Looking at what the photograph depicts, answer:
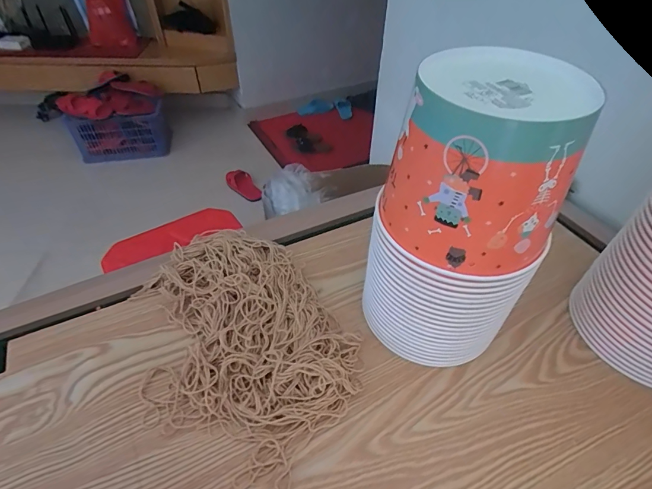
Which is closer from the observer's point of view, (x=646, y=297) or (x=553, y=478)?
(x=553, y=478)

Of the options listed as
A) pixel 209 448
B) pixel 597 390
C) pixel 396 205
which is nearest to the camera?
pixel 396 205

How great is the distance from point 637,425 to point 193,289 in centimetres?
49.8

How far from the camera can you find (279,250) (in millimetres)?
496

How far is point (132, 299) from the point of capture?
494mm

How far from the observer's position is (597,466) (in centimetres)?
36.4

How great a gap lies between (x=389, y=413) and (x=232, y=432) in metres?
0.159

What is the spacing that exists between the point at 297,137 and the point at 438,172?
2054 mm

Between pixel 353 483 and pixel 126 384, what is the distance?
0.257 meters

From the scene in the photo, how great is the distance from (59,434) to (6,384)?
10.0 cm

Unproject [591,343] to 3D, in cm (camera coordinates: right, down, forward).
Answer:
(31.4, 11.8, 45.5)

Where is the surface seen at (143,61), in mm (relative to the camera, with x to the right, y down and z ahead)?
(-988, -989, 2082)

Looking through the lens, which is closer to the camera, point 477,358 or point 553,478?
point 553,478

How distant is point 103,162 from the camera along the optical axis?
219.5 centimetres

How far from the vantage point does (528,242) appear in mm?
305

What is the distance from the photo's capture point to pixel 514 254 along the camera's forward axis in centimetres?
31.0

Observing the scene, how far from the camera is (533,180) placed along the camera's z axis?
0.265 m

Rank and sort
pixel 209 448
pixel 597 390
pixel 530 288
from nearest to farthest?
pixel 209 448 < pixel 597 390 < pixel 530 288

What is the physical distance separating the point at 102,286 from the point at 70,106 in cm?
212.3

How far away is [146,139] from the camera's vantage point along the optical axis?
204.5 cm

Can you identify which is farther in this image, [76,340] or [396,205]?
[76,340]

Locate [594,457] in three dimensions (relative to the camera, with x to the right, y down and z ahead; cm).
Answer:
(25.8, 20.4, 36.9)

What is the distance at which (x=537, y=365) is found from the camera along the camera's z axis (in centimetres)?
43.5
